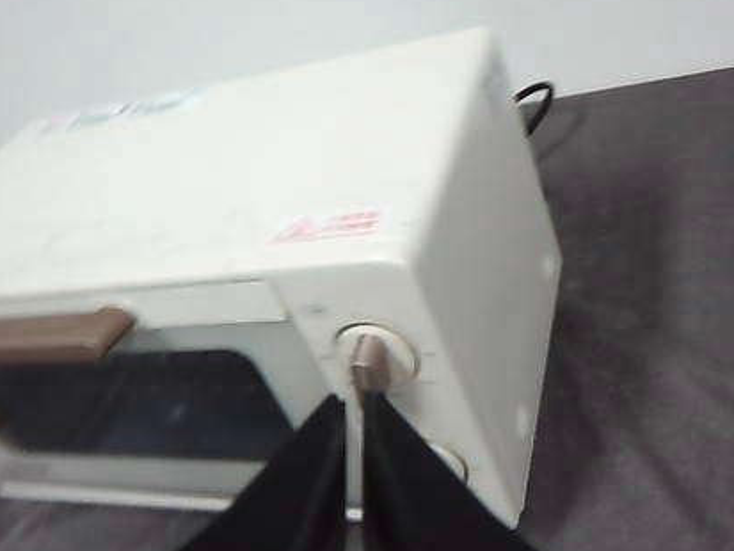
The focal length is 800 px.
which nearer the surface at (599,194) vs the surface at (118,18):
The surface at (599,194).
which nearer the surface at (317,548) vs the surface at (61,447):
The surface at (317,548).
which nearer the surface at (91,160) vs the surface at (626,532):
The surface at (626,532).
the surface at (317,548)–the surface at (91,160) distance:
43 cm.
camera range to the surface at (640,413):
46 cm.
